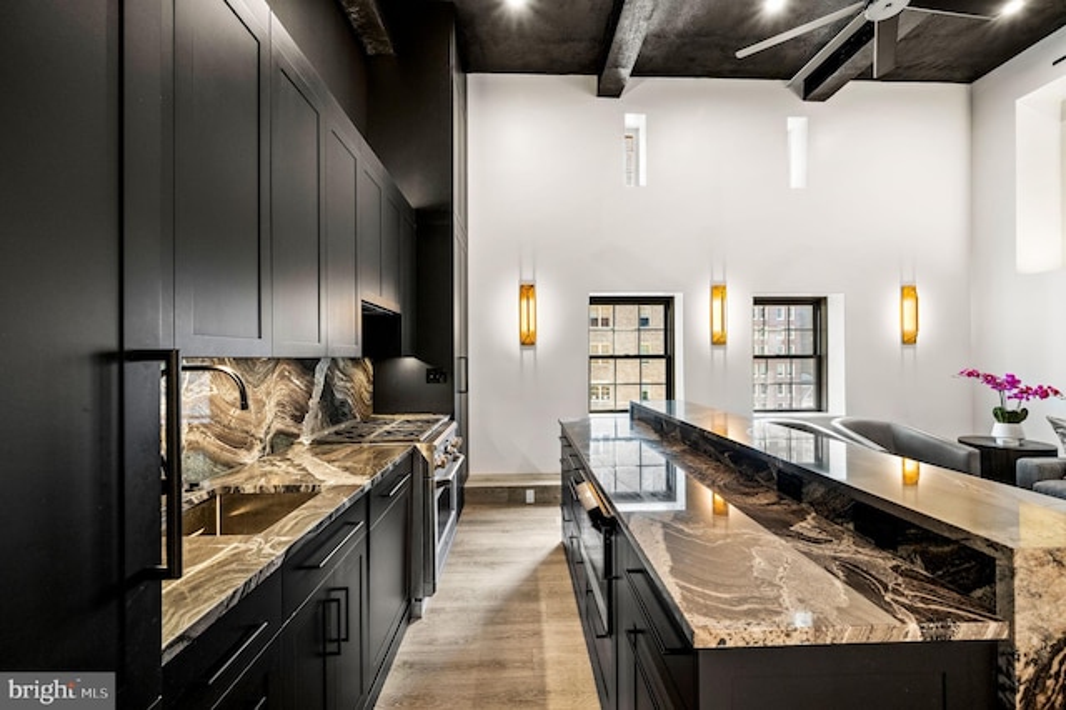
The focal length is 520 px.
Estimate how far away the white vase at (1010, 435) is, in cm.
451.2
